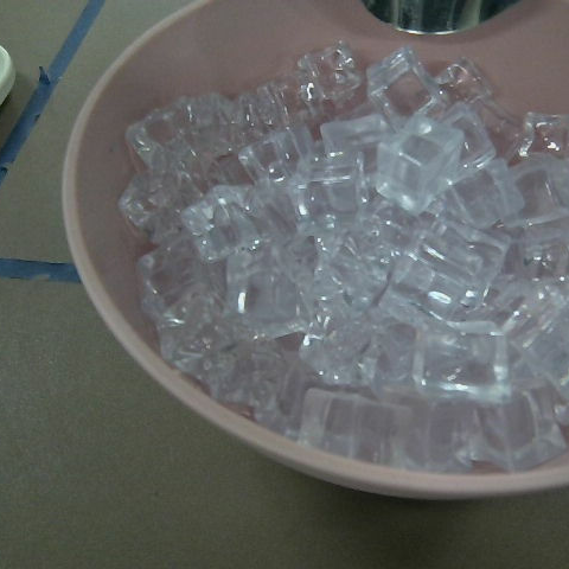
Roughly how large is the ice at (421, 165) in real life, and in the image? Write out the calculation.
True size ≈ 2.8 cm
Opposite edges: (379, 144), (448, 178)
Apparent size = √((448 − 379)² + (178 − 144)²) = 77 px
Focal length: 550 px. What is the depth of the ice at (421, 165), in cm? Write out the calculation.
Depth = focal length × true size / apparent size = 550 × 2.8 / 77 = 20.0 cm
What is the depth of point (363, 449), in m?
0.147
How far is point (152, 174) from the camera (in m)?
0.179
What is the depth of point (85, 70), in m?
0.323
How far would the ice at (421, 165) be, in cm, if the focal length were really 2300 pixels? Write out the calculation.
Depth = focal length × true size / apparent size = 2300 × 2.8 / 77 = 83.6 cm
